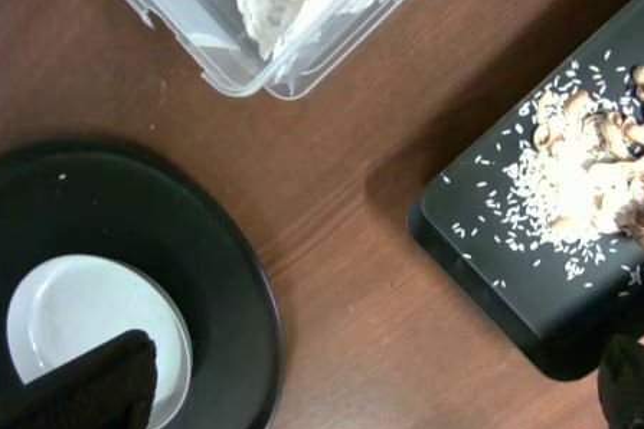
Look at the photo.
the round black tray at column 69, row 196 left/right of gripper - left
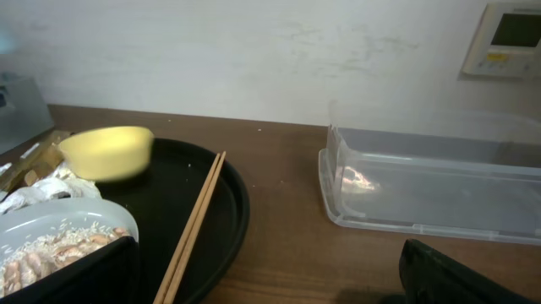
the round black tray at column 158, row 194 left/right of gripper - left
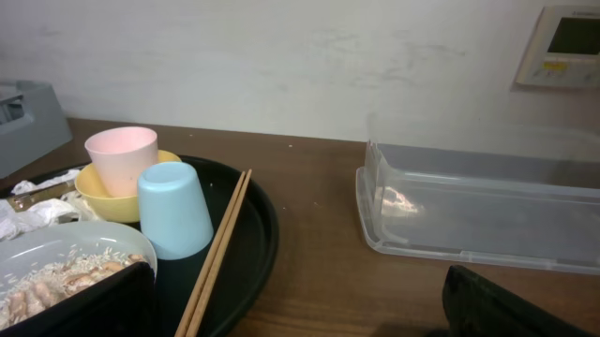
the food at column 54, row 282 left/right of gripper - left
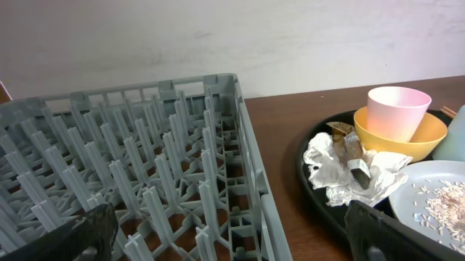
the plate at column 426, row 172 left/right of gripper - right
